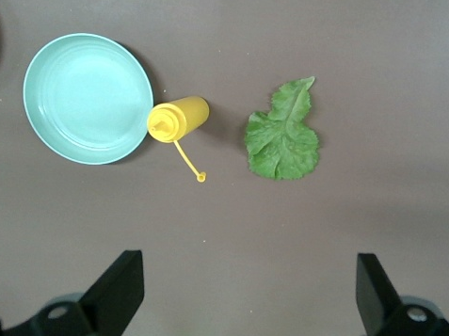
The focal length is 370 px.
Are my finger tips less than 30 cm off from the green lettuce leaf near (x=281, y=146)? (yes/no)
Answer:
no
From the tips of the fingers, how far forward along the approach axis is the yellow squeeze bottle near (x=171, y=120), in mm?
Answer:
260 mm
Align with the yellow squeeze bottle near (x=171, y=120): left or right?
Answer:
left
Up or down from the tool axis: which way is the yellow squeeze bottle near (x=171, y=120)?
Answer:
up
